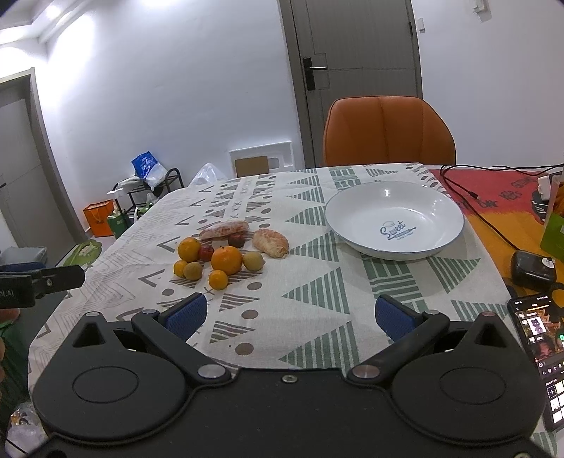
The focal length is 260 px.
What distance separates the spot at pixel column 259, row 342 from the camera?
around 0.25 metres
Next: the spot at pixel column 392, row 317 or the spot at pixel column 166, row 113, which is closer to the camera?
the spot at pixel column 392, row 317
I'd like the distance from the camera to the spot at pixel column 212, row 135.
around 1.79 metres
